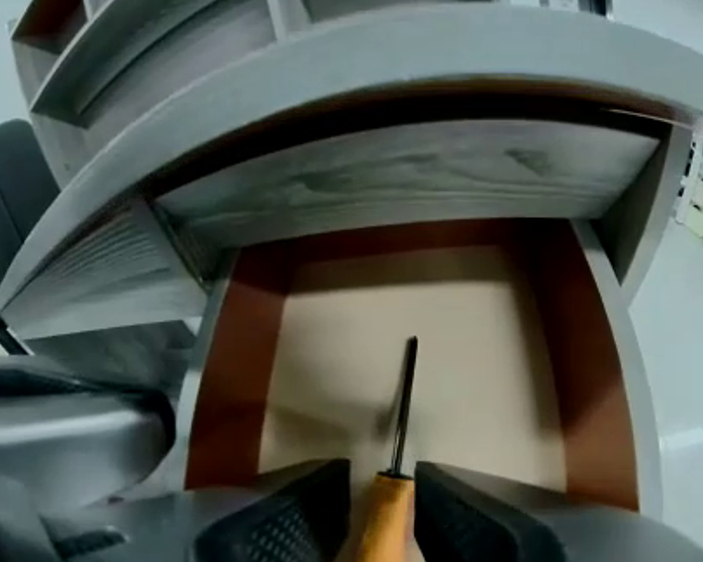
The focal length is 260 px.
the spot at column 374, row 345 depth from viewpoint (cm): 15.4
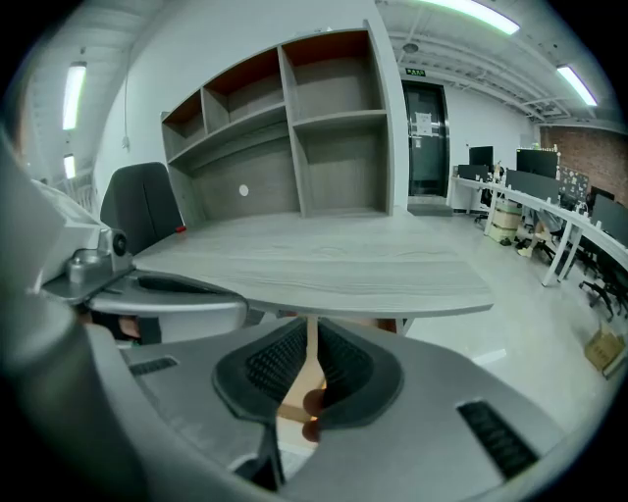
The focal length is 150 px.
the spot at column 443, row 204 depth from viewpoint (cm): 240.7
